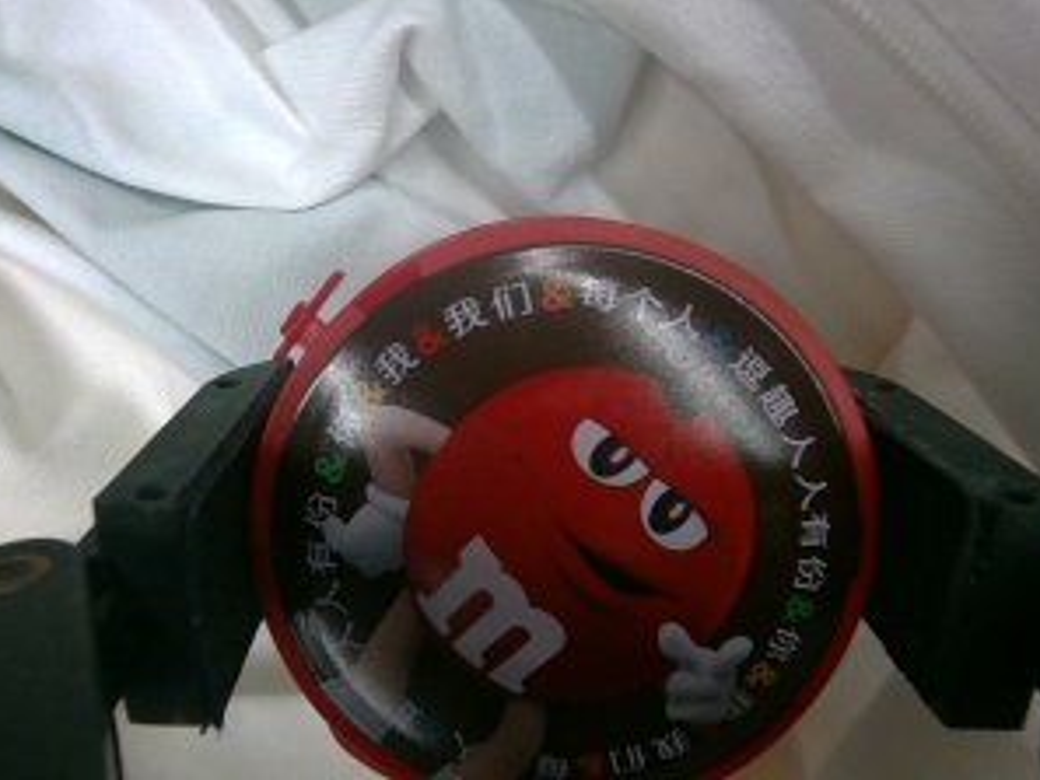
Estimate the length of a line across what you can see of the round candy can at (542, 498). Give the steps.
Real span: about 5.5 cm
Endpoints: (257, 498), (870, 498)
Span in the image = 870 - 257 = 613 px
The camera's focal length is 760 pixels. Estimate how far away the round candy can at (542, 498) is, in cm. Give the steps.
Depth = focal length * real span / span in the image = 760 * 5.5 / 613 = 6.8 cm
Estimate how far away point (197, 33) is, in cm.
14.3
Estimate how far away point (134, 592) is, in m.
0.063
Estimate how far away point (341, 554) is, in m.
0.068
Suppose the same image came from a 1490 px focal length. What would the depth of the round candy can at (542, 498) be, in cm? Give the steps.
Depth = focal length * real span / span in the image = 1490 * 5.5 / 613 = 13.4 cm
